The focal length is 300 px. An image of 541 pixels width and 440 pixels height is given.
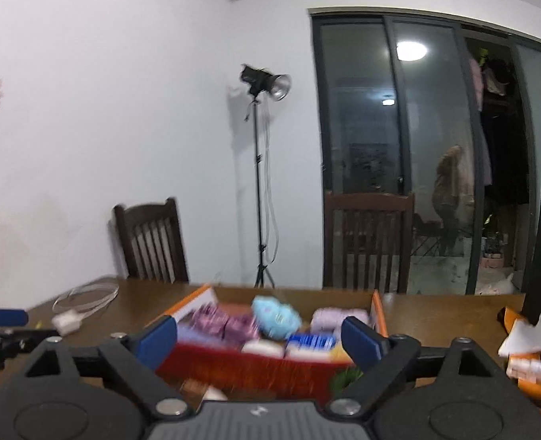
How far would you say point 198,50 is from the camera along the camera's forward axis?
1.496 m

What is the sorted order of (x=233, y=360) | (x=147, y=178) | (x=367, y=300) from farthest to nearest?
1. (x=147, y=178)
2. (x=367, y=300)
3. (x=233, y=360)

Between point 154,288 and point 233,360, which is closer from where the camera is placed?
point 233,360

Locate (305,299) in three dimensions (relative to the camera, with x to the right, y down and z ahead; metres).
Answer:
(0.065, 0.145, 0.528)

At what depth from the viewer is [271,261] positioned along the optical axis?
2.074m

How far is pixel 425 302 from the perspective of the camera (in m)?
0.577

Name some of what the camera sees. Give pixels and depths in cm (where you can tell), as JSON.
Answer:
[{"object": "box", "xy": [243, 365], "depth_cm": 32.2}, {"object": "blue plush", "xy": [275, 317], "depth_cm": 46.2}, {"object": "headband", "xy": [338, 317]}]

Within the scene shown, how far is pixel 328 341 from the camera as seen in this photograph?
411 mm

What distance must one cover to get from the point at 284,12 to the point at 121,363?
94.55 inches

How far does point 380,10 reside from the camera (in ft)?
5.497

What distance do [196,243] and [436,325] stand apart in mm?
1286

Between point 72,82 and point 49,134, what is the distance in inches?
7.82

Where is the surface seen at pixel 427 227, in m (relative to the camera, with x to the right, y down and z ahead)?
(1.127, 0.031, 1.916)

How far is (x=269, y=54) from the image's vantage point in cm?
190.9

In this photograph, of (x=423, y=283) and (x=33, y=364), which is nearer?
(x=33, y=364)

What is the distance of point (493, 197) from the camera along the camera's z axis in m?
1.939

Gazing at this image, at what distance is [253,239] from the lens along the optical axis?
2.085m

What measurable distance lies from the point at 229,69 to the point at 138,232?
1.493 meters
